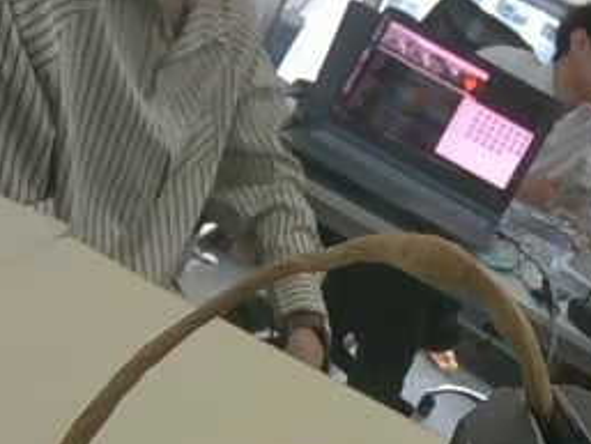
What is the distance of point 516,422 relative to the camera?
8.0 cm

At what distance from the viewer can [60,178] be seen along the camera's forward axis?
3.140ft

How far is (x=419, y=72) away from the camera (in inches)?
56.43

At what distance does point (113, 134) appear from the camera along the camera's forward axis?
98.4 cm

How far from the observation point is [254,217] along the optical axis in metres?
1.159

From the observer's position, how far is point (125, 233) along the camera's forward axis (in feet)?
3.433

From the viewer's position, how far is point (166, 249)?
1076 mm

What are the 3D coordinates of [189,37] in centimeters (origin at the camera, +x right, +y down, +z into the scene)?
(-10.6, -19.0, 101.5)

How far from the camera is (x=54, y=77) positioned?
3.019 feet

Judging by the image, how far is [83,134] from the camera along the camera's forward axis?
97.0 centimetres
